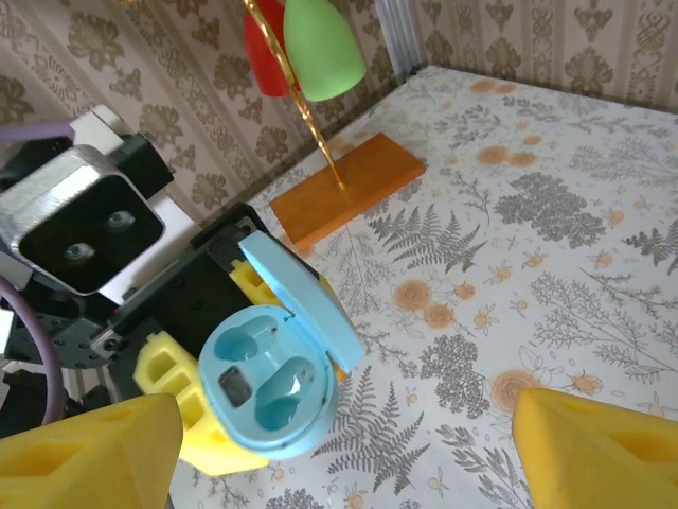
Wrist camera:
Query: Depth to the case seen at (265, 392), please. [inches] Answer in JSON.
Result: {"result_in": 5.3}
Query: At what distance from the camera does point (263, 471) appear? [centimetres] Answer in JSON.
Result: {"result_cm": 39.2}
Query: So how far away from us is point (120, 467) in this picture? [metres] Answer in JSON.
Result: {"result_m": 0.070}
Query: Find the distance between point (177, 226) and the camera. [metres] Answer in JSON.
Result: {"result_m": 0.193}
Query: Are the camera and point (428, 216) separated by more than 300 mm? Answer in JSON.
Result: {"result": true}
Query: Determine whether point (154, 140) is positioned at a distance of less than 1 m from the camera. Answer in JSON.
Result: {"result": true}
